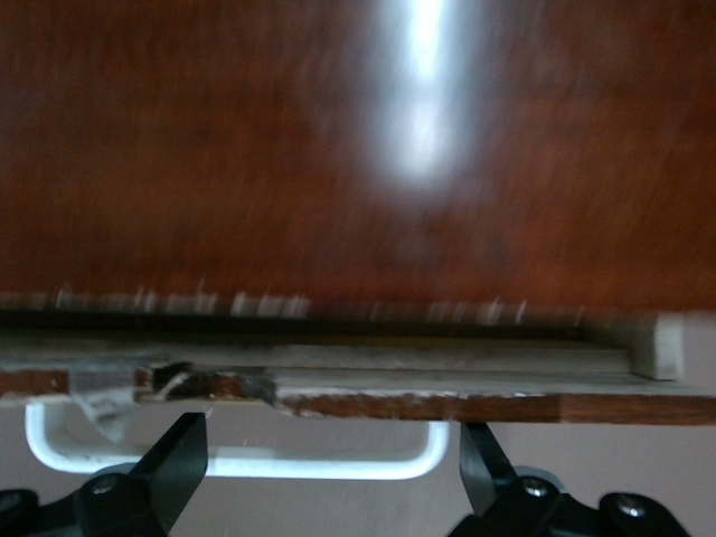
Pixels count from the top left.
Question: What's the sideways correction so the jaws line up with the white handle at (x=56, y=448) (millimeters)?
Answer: 147 left

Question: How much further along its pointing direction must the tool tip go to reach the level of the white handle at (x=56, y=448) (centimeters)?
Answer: 5.4

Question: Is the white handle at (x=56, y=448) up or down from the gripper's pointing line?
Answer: down

